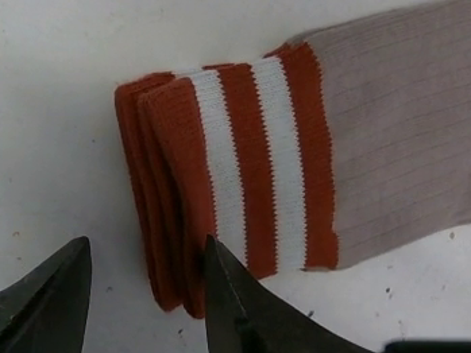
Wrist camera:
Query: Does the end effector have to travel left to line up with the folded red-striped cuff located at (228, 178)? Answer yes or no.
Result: No.
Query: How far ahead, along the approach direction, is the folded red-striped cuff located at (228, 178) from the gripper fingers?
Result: Roughly 2.2 centimetres ahead of the tips.
